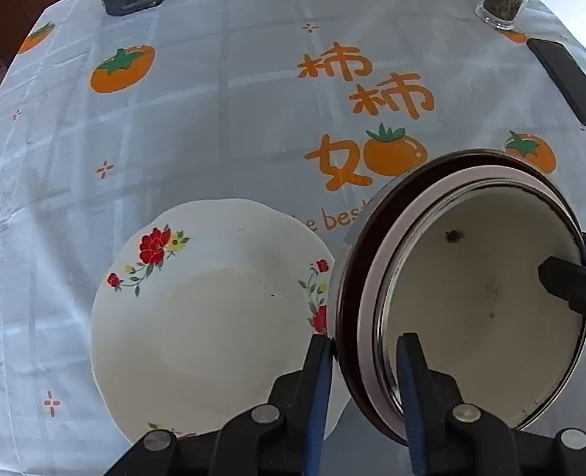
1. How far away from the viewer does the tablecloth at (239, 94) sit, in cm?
33.9 centimetres.
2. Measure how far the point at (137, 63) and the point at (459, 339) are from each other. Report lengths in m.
Around 0.442 metres.
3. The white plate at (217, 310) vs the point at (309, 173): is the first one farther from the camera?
nope
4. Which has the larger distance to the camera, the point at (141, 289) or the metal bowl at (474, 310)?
Probably the point at (141, 289).
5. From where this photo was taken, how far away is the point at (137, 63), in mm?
378 millimetres, roughly.
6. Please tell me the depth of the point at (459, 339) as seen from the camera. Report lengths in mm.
Roughly 154 millimetres from the viewpoint.
